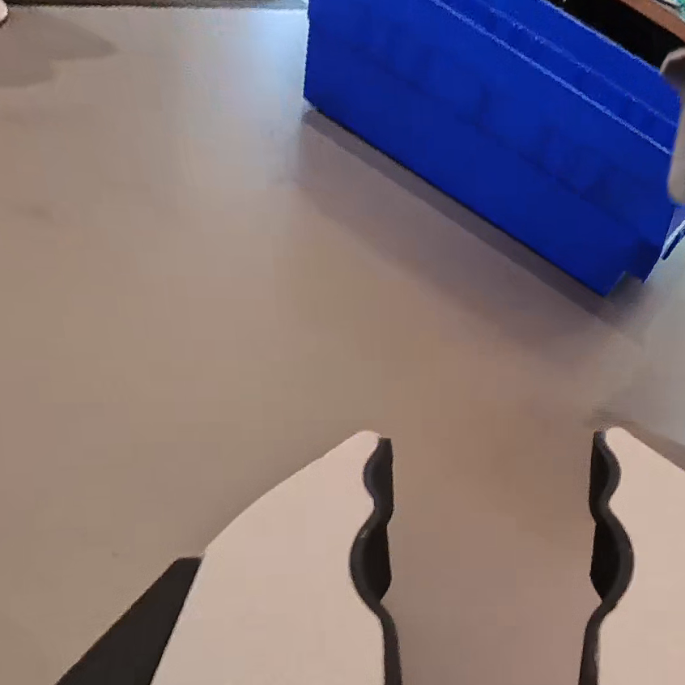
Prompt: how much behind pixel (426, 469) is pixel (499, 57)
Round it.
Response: Approx. 15 cm.

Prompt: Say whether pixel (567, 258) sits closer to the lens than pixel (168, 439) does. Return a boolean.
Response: False

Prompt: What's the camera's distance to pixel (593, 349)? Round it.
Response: Approx. 39 cm.

